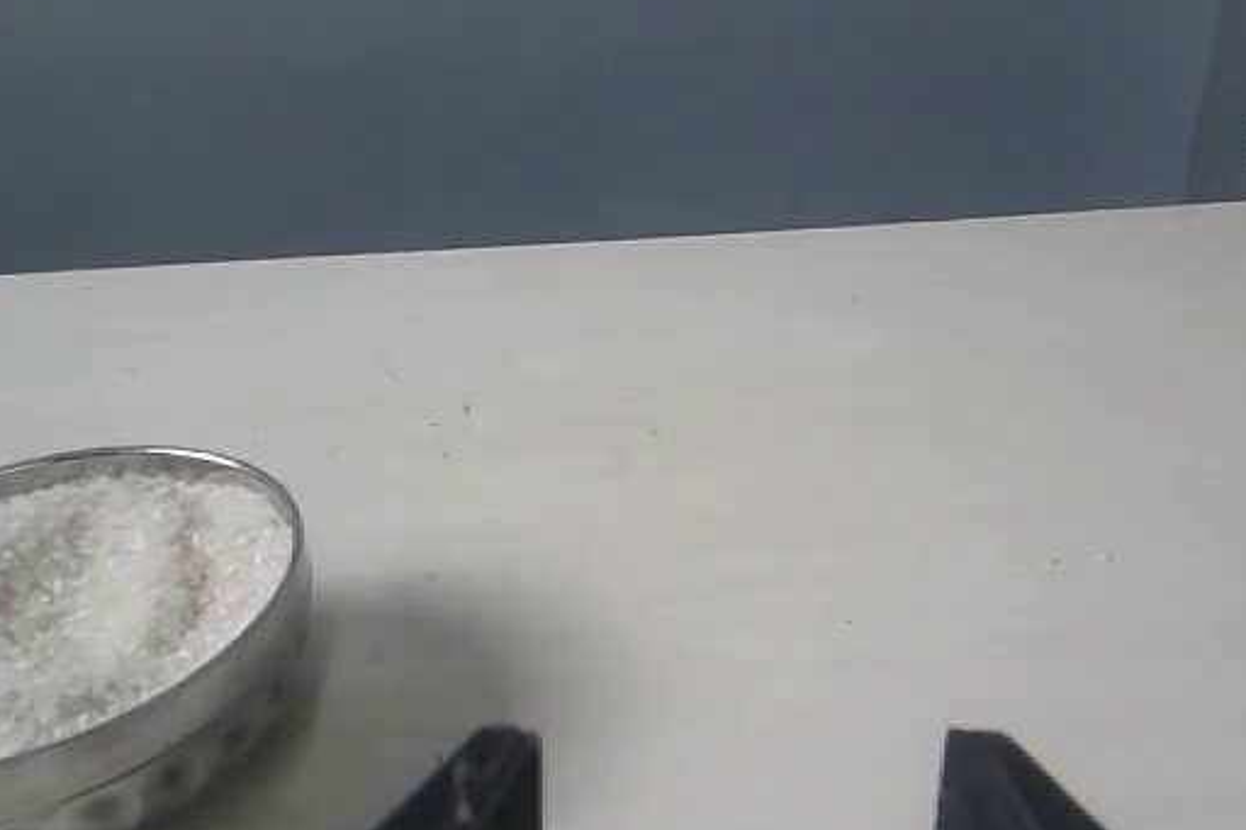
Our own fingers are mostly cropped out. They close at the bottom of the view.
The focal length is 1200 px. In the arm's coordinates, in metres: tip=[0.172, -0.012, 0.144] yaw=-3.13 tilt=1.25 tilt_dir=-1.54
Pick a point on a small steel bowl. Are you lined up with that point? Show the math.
Small steel bowl: pixel (69, 797)
Spot straight below the gripper: below the picture
Gap right in the picture ~ -0.163 m
Gap up in the picture ~ 0.102 m
Picture right, in the arm's axes = (cos(yaw), sin(yaw)) = (cos(-3.13), sin(-3.13)) = (-1.000, -0.012)
Picture up, in the arm's axes = (-sin(yaw), cos(yaw)) = (0.012, -1.000)
Move = gap right * picture right + gap up * picture up = -0.163 * (-1.000, -0.012) + 0.102 * (0.012, -1.000) = (0.164, -0.100) m
Target = tip + move = (0.172, -0.012) + (0.164, -0.100) = (0.336, -0.112) m
Distance to move = sqrt(0.164**2 + (-0.100)**2) = 0.192 m
Lined up (within 0.02 m)? 0.192 >= 0.02, so no
